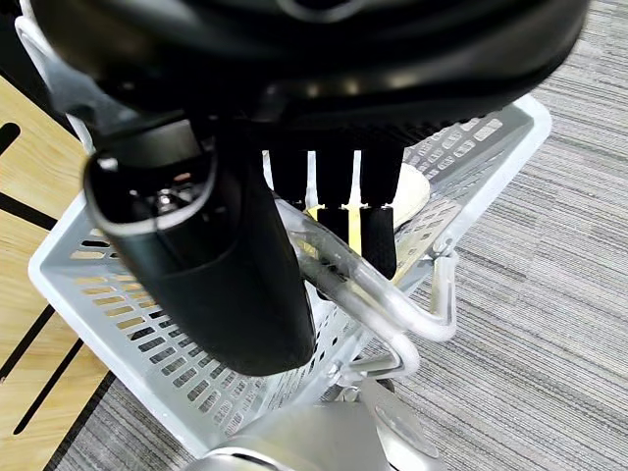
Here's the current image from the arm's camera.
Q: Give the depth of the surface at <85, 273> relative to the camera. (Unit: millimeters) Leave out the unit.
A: 282
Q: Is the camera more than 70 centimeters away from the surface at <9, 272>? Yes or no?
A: no
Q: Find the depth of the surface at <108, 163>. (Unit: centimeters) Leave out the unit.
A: 5.9
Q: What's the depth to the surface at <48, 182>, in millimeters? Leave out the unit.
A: 358
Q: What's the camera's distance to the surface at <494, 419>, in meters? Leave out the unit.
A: 0.508
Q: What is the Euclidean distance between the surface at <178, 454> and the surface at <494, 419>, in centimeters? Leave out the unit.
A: 58.2
